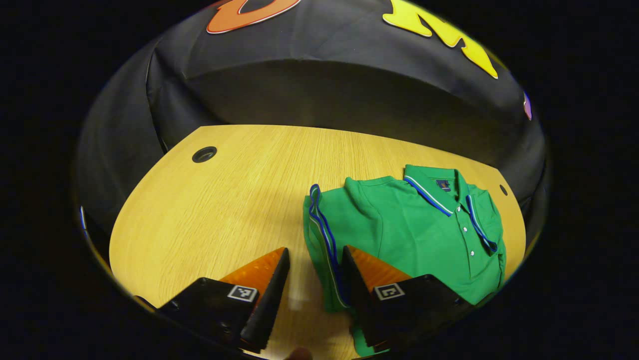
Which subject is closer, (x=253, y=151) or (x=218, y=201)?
(x=218, y=201)

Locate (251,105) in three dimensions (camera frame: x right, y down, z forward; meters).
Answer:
(-0.157, -0.206, 0.316)

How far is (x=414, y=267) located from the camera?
0.128m

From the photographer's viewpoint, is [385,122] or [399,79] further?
[385,122]

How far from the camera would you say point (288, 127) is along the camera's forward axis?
35.1 cm

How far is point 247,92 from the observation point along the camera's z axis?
28.7 centimetres

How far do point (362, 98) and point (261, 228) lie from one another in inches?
12.72

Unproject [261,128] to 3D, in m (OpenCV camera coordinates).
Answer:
(-0.133, -0.144, 0.344)

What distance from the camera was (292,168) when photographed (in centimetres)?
24.4

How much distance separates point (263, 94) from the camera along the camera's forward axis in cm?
29.2

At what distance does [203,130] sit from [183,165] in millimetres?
174

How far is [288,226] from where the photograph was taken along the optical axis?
0.171 meters

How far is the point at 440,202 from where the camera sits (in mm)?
194

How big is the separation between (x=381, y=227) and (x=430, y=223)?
8.1cm

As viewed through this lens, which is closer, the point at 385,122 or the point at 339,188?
the point at 339,188

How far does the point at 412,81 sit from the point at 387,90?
67 millimetres

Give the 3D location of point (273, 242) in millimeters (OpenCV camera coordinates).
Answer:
(-48, 74, 155)

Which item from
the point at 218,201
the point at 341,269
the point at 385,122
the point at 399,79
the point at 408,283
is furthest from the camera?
the point at 385,122

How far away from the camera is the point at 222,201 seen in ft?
0.612

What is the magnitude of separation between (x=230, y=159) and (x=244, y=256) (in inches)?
7.56

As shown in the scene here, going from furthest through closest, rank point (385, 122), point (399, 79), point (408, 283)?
point (385, 122) > point (399, 79) > point (408, 283)

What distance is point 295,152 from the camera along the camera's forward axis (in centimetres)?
27.8

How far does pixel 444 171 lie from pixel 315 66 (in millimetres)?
352
